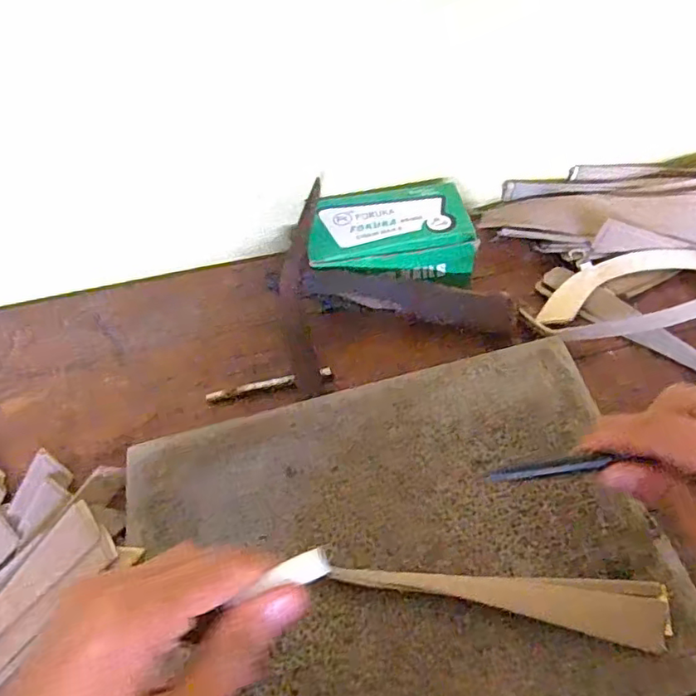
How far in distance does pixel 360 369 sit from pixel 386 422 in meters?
0.056

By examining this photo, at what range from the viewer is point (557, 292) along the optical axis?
42.3cm

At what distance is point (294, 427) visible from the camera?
0.370 m

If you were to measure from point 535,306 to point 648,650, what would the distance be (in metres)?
0.237

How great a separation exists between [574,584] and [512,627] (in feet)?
0.133

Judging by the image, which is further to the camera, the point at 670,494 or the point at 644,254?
the point at 644,254

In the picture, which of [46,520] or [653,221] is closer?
[46,520]

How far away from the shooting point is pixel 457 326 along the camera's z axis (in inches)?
16.18

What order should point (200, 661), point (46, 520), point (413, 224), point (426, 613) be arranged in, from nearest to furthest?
point (200, 661) → point (426, 613) → point (46, 520) → point (413, 224)

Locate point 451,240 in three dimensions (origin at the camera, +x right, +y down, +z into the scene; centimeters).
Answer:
(7.6, -7.7, 41.1)

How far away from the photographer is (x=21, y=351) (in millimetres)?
452

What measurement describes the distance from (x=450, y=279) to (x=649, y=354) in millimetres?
153

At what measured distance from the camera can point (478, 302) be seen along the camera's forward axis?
0.408 metres

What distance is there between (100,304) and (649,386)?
0.418 metres

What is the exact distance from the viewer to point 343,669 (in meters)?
0.287

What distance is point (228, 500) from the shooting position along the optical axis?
34.3 cm

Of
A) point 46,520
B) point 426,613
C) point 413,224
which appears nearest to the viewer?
point 426,613

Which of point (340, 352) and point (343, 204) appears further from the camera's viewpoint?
point (343, 204)

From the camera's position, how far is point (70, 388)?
425 millimetres

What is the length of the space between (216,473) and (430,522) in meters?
0.131

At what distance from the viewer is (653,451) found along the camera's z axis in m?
0.207

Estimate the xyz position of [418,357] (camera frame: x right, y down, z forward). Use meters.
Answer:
(0.052, 0.007, 0.412)

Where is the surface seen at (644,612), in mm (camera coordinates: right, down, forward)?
(154, 137, 280)
